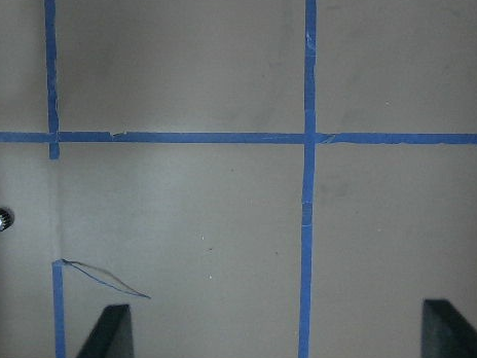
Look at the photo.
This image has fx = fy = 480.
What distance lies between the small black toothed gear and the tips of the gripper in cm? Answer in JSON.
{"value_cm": 39.3}
